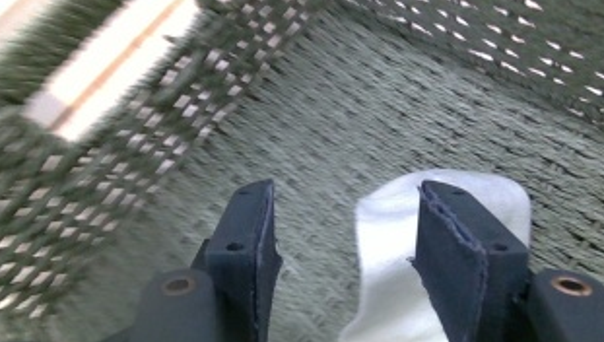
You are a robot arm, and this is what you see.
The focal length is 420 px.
(1) Determine whether the point at [333, 6] is positioned farther from the camera than the point at [96, 168].
Solution: yes
(2) Find out if the point at [18, 18] is farther than 50 centimeters from the camera
Solution: no
(3) how far away is the point at [579, 226] from the camera in this shot
Report lengths in centimetres. A rough figure will do. Leave out the unit.
Solution: 18
(4) From where the camera stands, is the point at [82, 208] or the point at [303, 4] closer?
Solution: point at [82, 208]
(5) At what distance from the camera does the point at [478, 103] appear (centimetres)? A rough figure will do. Leave out the unit.
Solution: 22
(6) Next, the distance between the point at [478, 103] and the point at [303, 4]. Report lengths in centimetres. A rough figure will do. Leave out the unit.
Solution: 11
